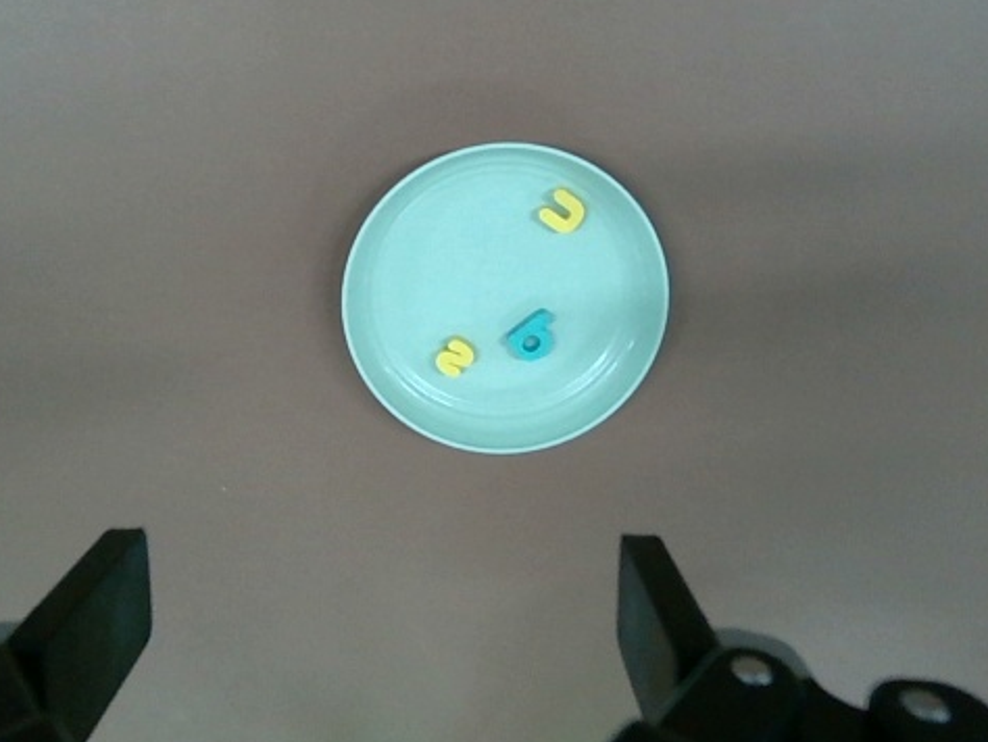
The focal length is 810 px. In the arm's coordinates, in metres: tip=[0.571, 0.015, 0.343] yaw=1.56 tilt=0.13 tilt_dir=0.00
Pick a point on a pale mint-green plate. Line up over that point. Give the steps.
Pale mint-green plate: at (455, 257)
Going straight down, the gripper lands at: (419, 222)
Gap right in the picture ≈ 0.021 m
Gap up in the picture ≈ -0.023 m
Picture right, in the arm's axes = (cos(yaw), sin(yaw)) = (cos(1.56), sin(1.56)) = (0.011, 1.000)
Picture up, in the arm's axes = (-sin(yaw), cos(yaw)) = (-1.000, 0.011)
Move = gap right · picture right + gap up · picture up = 0.021 · (0.011, 1.000) + (-0.023) · (-1.000, 0.011) = (0.023, 0.021) m
Goal = tip + move = (0.571, 0.015) + (0.023, 0.021) = (0.594, 0.036) m
Distance to move = √(0.023² + 0.021²) = 0.031 m
Lined up before the move (within 0.02 m)? 0.031 ≥ 0.02, so no
